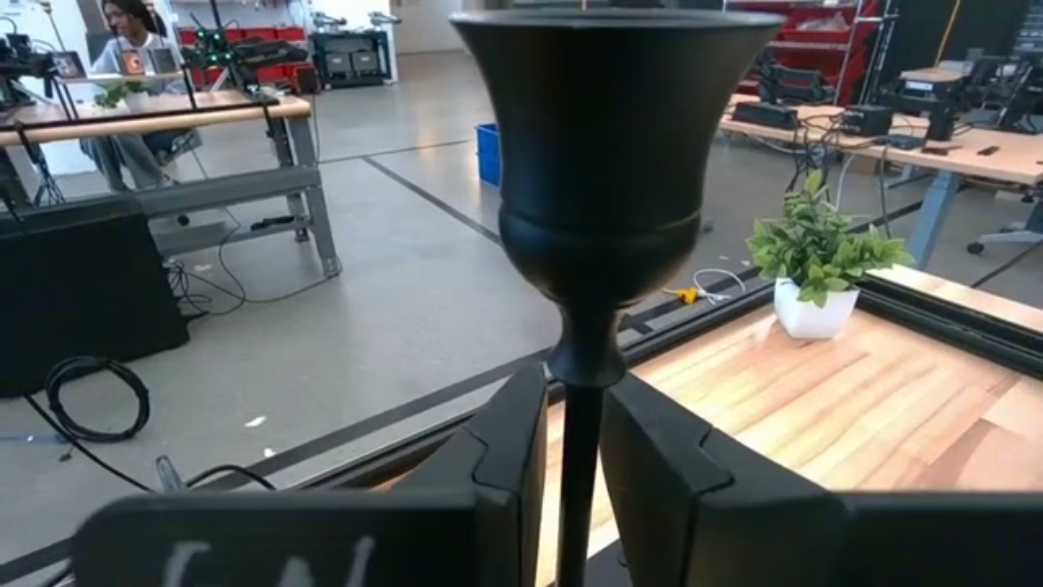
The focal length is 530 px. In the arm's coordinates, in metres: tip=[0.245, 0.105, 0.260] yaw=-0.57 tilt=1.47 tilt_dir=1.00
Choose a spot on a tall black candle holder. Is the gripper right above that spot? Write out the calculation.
Tall black candle holder: pixel (611, 163)
Where the gripper would land: below the image
Error right in the image ≈ -0.002 m
Error up in the image ≈ -0.025 m, after correcting for the viewing angle (in raw pixels, the point is above the landing spot)
Image right, in the arm's axes = (cos(yaw), sin(yaw)) = (cos(-0.57), sin(-0.57)) = (0.842, -0.540)
Image up, in the arm's axes = (-sin(yaw), cos(yaw)) = (0.540, 0.842)
Move = error right × image right + error up × image up = -0.002 × (0.842, -0.540) + (-0.025) × (0.540, 0.842) = (-0.015, -0.020) m
New position = tip + move = (0.245, 0.105) + (-0.015, -0.020) = (0.230, 0.085) m
Distance to move = √((-0.015)² + (-0.020)²) = 0.025 m
Lined up (within 0.02 m)? 0.025 ≥ 0.02, so no
